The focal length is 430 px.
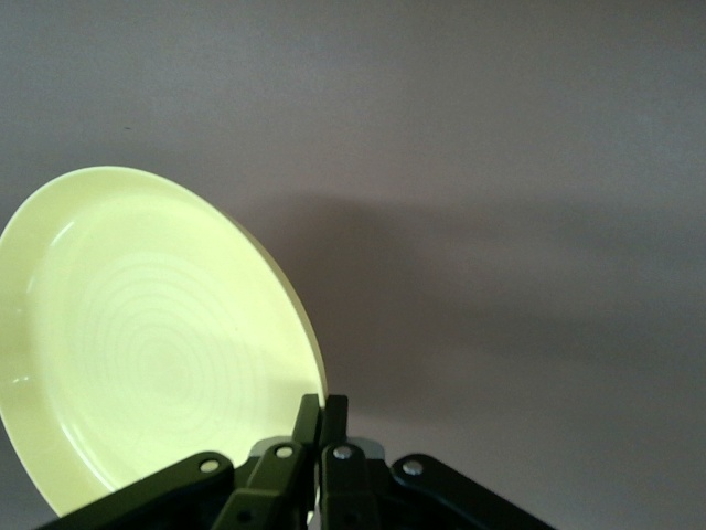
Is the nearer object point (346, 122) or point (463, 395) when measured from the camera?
point (346, 122)

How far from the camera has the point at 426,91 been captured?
31.0 centimetres

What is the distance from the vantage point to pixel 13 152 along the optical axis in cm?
35.7

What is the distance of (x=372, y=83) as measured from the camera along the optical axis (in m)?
0.31

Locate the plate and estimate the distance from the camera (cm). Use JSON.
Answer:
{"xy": [154, 341], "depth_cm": 20.5}

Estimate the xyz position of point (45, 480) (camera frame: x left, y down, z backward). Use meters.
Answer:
(0.153, 0.106, -0.209)

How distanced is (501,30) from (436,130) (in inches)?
3.09

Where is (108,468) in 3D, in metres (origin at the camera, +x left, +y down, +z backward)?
(0.129, 0.105, -0.220)

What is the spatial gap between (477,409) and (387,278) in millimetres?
145

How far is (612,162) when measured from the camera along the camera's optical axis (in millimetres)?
310

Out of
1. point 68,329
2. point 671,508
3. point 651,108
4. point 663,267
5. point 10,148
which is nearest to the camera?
point 68,329

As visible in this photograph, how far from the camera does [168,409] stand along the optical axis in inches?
8.29

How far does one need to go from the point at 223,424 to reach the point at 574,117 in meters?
0.30

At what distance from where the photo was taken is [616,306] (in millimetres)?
339

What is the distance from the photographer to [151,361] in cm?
20.8

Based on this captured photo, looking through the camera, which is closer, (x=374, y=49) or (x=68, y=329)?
(x=68, y=329)

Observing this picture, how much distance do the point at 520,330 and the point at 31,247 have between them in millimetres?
335

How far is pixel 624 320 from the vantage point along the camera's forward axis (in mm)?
342
